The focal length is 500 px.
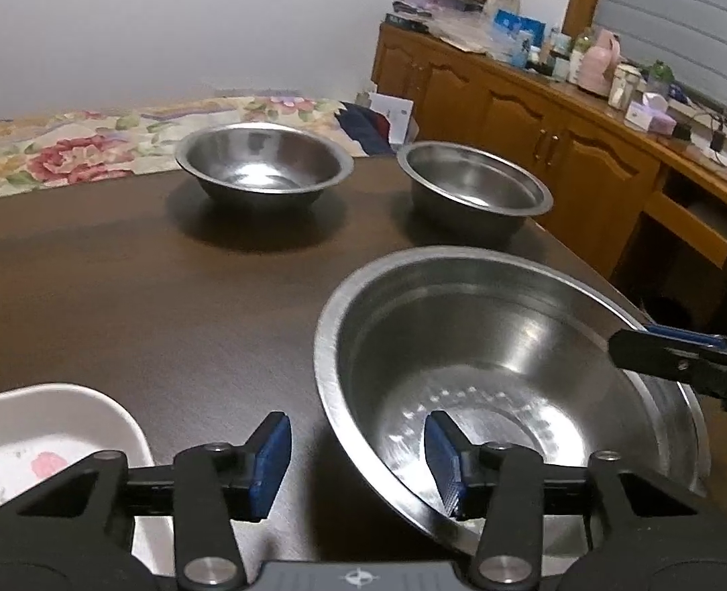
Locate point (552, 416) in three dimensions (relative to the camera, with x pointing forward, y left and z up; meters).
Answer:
(0.222, -0.090, -0.058)

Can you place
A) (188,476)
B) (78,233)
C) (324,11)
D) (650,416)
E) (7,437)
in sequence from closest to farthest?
(188,476), (7,437), (650,416), (78,233), (324,11)

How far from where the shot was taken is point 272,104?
1.36 meters

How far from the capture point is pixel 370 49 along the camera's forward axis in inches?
84.07

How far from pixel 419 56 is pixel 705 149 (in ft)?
3.85

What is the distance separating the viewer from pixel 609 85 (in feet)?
4.60

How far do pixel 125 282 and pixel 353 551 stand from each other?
0.19 metres

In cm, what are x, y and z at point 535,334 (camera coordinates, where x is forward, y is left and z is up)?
(23.8, -8.5, -1.9)

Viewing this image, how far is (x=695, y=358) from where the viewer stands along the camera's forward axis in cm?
16.0

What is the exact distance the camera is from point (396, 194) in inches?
16.45

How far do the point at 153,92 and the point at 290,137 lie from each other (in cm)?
177.2

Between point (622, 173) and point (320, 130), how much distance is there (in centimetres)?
82.1

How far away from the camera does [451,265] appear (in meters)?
0.23

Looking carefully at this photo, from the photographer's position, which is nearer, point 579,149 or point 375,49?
point 579,149

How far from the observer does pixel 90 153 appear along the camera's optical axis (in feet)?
3.20

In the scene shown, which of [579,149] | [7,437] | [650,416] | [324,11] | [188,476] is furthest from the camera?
[324,11]

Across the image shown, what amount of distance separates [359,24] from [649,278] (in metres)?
1.62

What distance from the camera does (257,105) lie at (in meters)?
1.33

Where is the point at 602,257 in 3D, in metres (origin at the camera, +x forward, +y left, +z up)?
(1.301, -0.676, 0.111)

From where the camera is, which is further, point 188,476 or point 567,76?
point 567,76

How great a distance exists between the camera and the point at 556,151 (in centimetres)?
137.9

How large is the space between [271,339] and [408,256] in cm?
8.3

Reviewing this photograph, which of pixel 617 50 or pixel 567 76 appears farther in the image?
pixel 567 76
